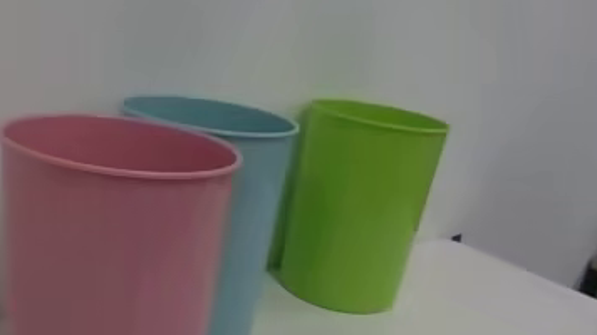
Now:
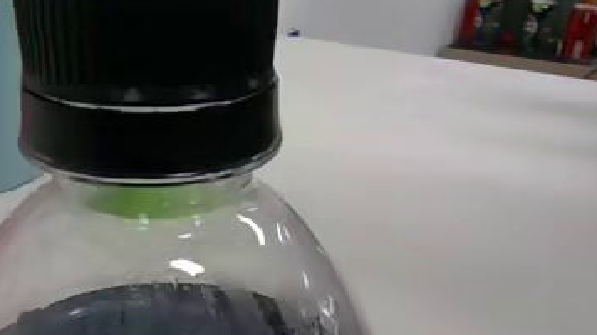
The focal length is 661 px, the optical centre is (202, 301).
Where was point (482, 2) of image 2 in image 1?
out of view
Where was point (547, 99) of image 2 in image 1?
out of view
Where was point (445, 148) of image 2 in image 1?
out of view
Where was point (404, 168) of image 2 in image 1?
out of view
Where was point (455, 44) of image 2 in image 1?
out of view
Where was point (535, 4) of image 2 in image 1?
out of view
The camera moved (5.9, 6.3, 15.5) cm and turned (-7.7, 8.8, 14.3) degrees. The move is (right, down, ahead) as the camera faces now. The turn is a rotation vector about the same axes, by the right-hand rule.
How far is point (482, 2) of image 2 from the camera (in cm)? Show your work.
Match in image 1: out of view, so can't triangulate
Estimated depth ≈ 157.8 cm
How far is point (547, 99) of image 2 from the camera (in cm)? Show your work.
Match in image 1: out of view, so can't triangulate
Estimated depth ≈ 70.0 cm
